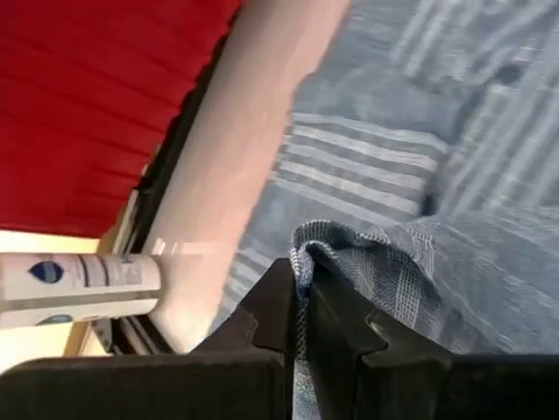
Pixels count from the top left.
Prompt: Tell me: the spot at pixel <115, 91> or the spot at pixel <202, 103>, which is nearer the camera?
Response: It's the spot at pixel <115, 91>.

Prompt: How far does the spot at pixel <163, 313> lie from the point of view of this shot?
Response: About 44.9 cm from the camera.

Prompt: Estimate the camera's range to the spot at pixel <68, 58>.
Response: I'd say 30.4 cm.

